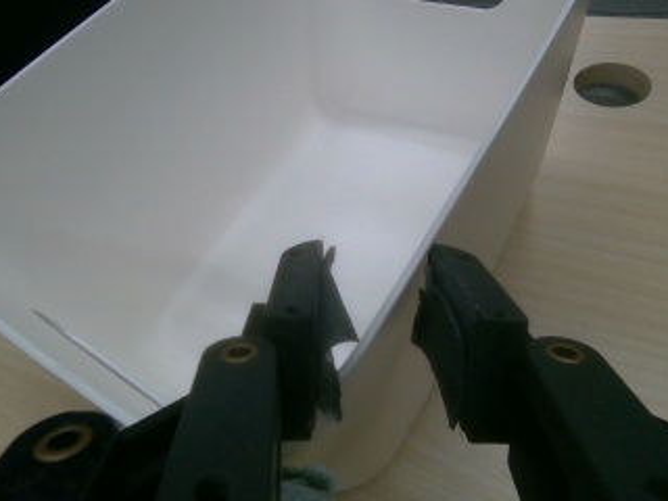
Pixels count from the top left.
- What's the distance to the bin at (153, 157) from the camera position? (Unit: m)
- About 0.249 m
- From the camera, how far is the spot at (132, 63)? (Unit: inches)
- About 8.9 in
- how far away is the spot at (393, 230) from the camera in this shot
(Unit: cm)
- About 27.2 cm
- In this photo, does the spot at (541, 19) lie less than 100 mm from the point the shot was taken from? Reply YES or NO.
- NO
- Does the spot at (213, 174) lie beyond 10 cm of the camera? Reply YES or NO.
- YES
